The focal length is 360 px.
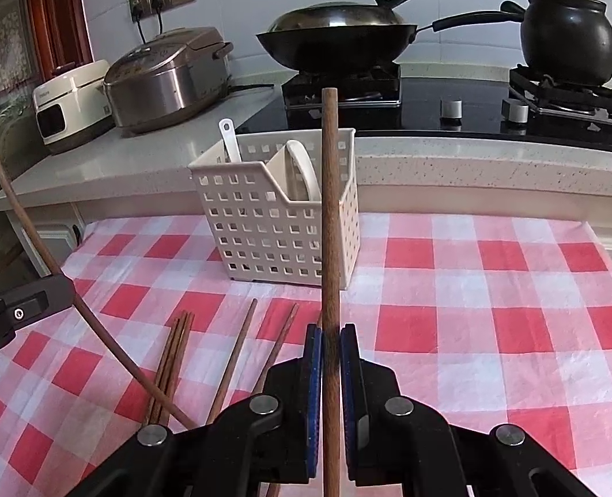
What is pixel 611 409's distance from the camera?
0.190 metres

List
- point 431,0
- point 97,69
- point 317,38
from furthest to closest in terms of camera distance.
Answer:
point 97,69, point 431,0, point 317,38

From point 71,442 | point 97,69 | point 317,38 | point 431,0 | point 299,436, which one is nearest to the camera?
point 299,436

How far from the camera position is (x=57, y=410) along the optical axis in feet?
0.910

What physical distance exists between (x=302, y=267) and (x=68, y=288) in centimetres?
24.0

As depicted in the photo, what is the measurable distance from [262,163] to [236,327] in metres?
0.164

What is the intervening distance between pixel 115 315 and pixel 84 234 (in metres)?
0.404

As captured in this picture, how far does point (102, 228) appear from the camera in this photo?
0.588m

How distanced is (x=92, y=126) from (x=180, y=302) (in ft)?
2.551

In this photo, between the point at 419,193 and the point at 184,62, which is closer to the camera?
the point at 419,193

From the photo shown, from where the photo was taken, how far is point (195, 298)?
15.62 inches

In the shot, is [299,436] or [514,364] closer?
[299,436]

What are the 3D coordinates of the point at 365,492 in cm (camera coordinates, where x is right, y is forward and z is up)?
(3.8, 20.0, -16.8)

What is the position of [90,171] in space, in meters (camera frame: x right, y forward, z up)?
(-0.430, 0.599, 0.152)

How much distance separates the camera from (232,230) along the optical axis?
362 mm

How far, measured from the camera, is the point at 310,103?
61.0 cm

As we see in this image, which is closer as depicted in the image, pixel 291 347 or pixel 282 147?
pixel 291 347

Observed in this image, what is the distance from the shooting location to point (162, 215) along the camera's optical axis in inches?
22.85

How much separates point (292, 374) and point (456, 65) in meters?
0.962

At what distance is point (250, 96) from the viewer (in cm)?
85.4

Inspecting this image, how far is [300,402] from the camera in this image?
8.4 cm

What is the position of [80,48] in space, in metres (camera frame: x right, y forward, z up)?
(-0.834, 0.946, 0.723)

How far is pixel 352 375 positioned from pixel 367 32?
1.795ft
